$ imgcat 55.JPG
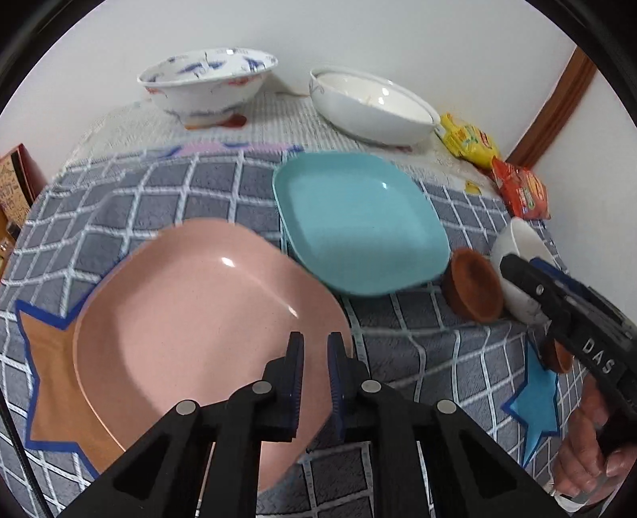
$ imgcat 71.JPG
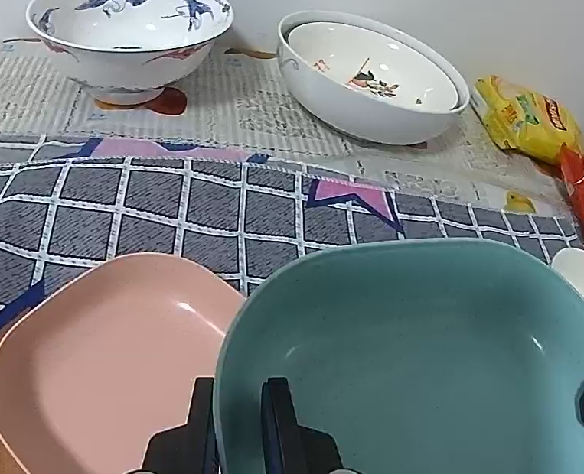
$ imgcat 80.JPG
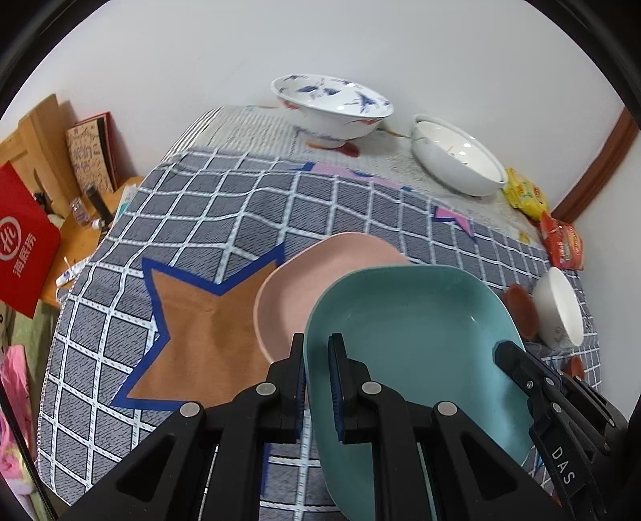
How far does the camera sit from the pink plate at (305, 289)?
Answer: Depth: 19.8 centimetres.
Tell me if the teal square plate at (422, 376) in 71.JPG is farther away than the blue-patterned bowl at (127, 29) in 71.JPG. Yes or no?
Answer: no
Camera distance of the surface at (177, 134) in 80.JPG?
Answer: I'd say 41.1 centimetres.
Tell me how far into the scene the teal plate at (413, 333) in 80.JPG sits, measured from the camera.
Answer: 14.2 centimetres, roughly.
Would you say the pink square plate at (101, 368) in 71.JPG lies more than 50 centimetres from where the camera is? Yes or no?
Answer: no
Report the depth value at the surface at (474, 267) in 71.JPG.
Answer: 15.6 centimetres, roughly.
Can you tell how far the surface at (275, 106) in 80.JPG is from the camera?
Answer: Approximately 37.6 centimetres.
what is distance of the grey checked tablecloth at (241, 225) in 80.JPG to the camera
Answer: Its depth is about 20.5 centimetres.
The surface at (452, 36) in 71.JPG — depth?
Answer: Roughly 53.7 centimetres.
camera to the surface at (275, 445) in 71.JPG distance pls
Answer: It's about 8.9 centimetres away.
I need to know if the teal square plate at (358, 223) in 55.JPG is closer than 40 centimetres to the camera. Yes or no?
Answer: yes
